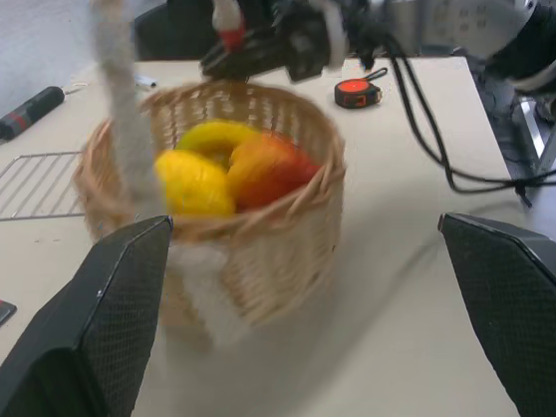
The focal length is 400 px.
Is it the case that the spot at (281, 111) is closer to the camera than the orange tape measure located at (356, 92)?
yes

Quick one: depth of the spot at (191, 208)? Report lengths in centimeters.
27.8 centimeters

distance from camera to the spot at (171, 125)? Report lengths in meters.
0.371 meters

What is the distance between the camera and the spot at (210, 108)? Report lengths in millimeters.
377 millimeters

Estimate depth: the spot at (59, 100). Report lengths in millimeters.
722 millimeters

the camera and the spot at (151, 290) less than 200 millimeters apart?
yes

